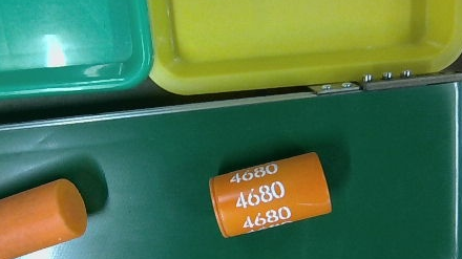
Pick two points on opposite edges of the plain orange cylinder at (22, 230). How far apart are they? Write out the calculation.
Physical size ≈ 4.4 cm
Edge pixels: (11, 196), (30, 252)
Apparent size = √((30 − 11)² + (252 − 196)²) = 59 px
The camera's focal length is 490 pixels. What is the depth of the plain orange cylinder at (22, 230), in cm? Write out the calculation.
Depth = focal length × physical size ÷ apparent size = 490 × 4.4 ÷ 59 = 36.5 cm
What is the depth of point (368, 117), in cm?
36.8
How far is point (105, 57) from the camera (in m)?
0.412
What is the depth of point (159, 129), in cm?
36.7
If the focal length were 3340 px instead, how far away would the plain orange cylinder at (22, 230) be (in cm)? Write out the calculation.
Depth = focal length × physical size ÷ apparent size = 3340 × 4.4 ÷ 59 = 249.1 cm
